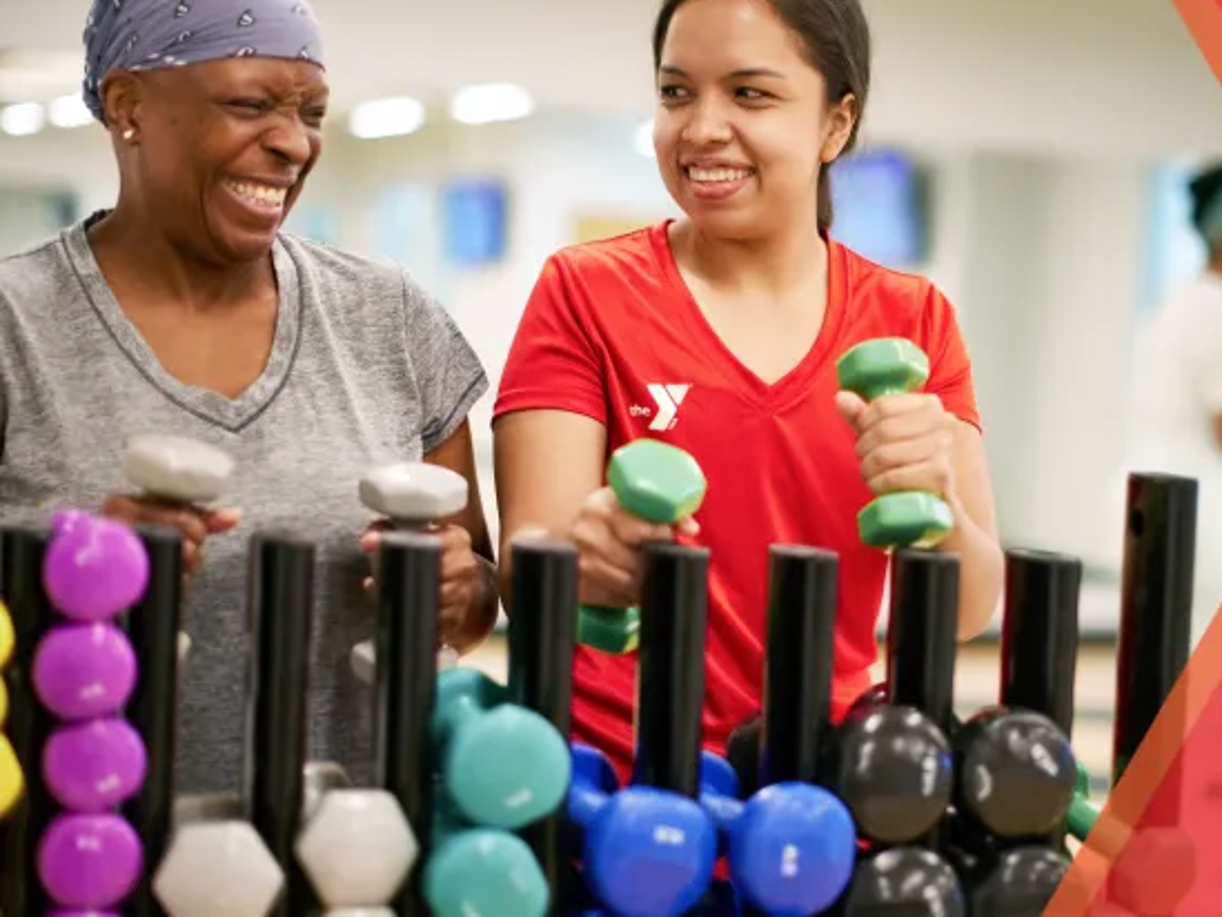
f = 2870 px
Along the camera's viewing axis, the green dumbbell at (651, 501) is 2.03 m out.
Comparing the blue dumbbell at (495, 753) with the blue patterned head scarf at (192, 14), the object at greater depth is the blue patterned head scarf.
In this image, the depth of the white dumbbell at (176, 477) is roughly 1.93 m.
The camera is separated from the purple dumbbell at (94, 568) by 1.84 m.
